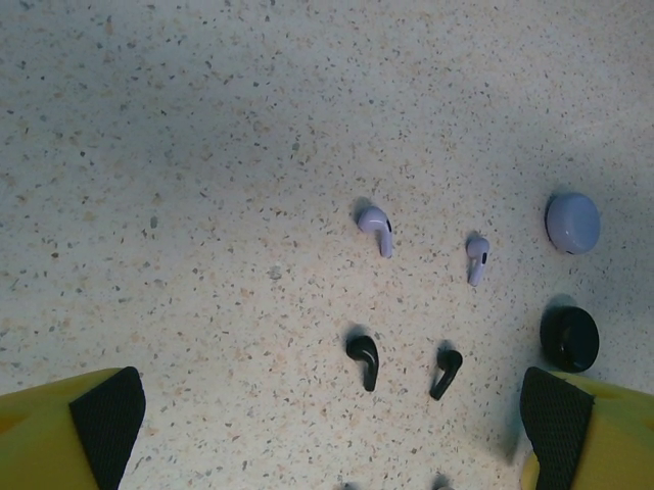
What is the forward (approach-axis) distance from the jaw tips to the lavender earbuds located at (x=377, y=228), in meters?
0.142m
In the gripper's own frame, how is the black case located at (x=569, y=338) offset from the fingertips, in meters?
0.172m right / 0.118m down / 0.160m forward
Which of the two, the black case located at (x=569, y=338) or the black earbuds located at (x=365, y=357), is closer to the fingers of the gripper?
the black earbuds
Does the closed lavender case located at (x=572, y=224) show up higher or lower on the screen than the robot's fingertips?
higher
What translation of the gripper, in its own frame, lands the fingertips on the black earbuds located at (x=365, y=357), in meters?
0.018m right / 0.081m down / 0.099m forward
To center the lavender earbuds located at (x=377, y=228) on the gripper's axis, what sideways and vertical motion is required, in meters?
0.025m right / 0.023m down
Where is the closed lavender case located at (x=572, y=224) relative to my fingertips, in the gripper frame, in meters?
0.182m right / 0.050m down / 0.211m forward
